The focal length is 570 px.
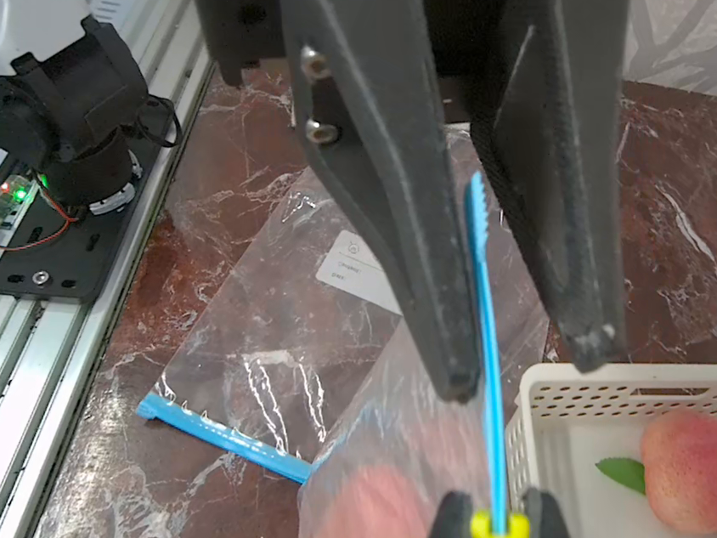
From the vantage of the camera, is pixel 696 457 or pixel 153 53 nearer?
pixel 696 457

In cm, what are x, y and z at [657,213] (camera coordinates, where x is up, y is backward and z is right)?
(5.3, -56.6, 32.3)

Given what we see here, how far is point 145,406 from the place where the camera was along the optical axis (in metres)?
0.449

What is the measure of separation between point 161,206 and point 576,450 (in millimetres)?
396

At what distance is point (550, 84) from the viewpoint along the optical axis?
0.327 feet

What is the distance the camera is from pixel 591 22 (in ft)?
0.313

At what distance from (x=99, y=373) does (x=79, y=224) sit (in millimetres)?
117

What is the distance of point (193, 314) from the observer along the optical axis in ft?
1.625

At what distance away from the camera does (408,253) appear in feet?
0.306

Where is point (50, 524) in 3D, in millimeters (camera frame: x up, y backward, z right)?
(-141, -426, -179)

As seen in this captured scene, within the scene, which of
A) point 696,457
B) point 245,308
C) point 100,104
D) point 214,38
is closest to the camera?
point 214,38

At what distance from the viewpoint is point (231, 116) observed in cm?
59.5

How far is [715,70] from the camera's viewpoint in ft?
2.275

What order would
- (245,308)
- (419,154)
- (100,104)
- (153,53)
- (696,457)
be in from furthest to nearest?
(153,53) → (245,308) → (100,104) → (696,457) → (419,154)

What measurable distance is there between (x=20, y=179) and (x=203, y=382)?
0.222 metres

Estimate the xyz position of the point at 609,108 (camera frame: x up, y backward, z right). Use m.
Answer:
(0.027, -0.094, 0.045)

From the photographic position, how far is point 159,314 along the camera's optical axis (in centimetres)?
49.4

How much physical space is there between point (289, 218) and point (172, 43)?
0.243 metres

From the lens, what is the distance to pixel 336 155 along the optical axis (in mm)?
132

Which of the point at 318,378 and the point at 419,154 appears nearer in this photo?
the point at 419,154

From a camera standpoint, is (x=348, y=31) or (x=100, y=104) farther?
(x=100, y=104)

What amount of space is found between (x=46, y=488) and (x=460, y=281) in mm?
433

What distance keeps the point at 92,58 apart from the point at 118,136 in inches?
3.51
